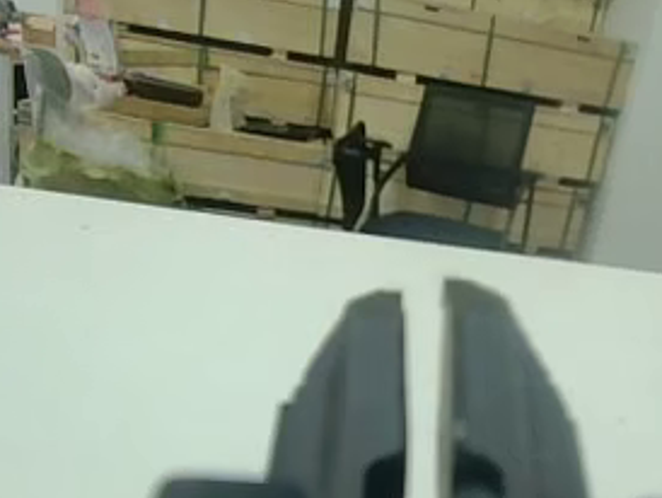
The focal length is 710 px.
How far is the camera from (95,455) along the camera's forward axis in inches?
10.49

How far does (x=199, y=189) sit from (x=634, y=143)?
5.997 ft

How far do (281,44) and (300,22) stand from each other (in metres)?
0.121

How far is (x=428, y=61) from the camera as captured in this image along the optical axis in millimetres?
3153

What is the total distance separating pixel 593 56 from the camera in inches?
113.09

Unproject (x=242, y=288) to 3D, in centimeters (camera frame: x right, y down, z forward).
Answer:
(-5.8, 2.7, 48.8)

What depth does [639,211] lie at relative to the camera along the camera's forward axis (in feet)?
9.224

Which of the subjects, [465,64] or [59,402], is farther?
[465,64]

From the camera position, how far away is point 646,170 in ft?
9.141

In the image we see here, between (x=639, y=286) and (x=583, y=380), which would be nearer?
(x=583, y=380)

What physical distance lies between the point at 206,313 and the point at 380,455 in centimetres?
36.8

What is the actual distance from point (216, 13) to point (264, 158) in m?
0.603

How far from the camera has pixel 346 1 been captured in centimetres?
318.3

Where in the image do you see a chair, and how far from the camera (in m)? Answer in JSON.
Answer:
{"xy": [462, 165], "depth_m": 2.667}

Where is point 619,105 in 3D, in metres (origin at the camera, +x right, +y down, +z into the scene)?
(1.148, -0.575, 2.836)

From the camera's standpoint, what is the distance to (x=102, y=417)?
0.296m

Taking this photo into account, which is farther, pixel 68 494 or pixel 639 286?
pixel 639 286

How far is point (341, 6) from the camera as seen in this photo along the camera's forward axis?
3184 millimetres
